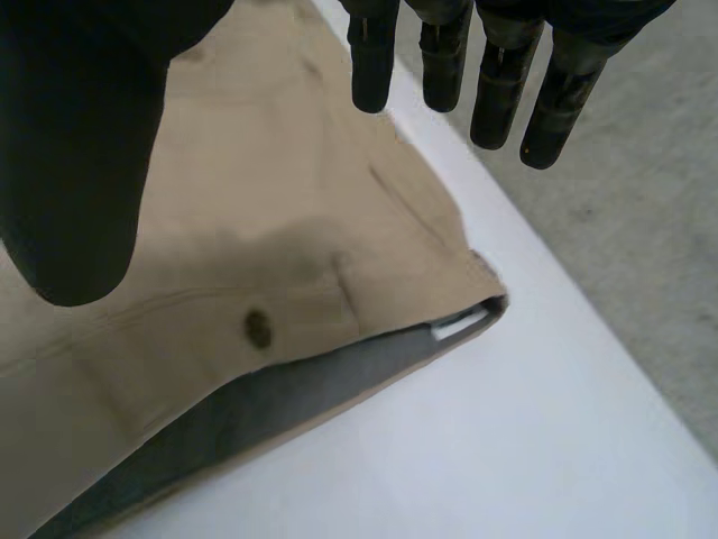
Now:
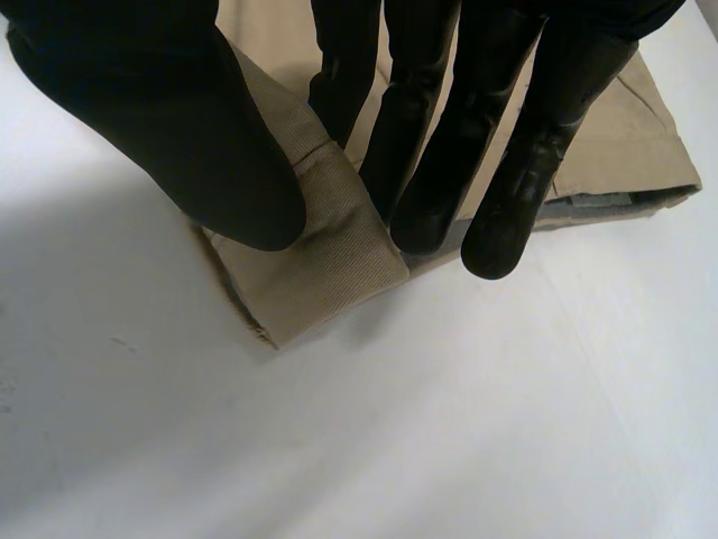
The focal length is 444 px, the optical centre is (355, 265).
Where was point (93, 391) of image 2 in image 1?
out of view
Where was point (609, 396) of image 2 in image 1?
out of view
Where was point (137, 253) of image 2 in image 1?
out of view
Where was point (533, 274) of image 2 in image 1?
[386, 518]
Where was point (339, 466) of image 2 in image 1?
out of view
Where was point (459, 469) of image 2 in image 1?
out of view
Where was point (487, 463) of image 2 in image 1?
out of view
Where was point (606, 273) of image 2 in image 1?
[464, 487]
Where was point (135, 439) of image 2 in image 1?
out of view
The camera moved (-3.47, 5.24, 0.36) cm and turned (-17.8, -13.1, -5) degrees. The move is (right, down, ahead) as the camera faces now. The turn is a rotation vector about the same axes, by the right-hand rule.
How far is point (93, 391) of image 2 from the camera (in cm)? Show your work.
Same point in image 1: out of view, so can't triangulate
Estimated depth ≈ 12.6 cm
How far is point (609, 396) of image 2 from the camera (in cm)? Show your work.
Same point in image 1: out of view, so can't triangulate
Estimated depth ≈ 23.7 cm
